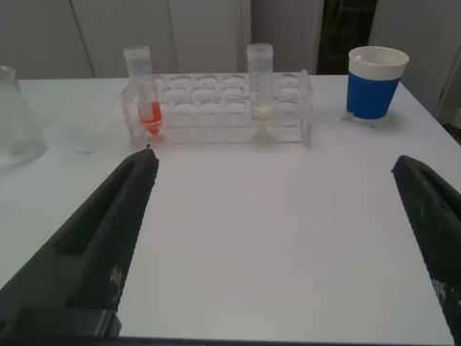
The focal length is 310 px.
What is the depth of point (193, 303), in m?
0.246
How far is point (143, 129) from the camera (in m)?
0.425
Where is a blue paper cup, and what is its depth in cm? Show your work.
Pixel: (374, 86)
Edges: (376, 119), (379, 47)
Apparent span = √((379 - 376)² + (119 - 47)²) = 72 px
True span ≈ 10.4 cm
Depth = focal length · true span / apparent span = 310 · 10.4 / 72 = 44.8 cm
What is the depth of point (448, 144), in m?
0.410
